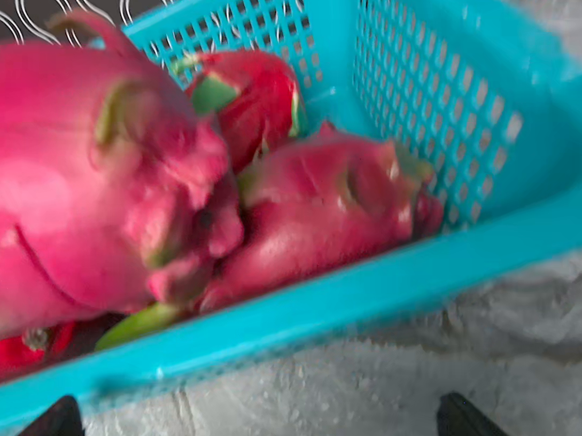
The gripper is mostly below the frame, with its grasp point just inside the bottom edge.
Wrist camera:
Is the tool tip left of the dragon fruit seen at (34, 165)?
No.
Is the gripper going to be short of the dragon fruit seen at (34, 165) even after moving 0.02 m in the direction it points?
Yes.
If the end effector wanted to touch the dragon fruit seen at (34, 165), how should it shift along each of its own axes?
Left 0.065 m, then up 0.055 m, then forward 0.033 m.
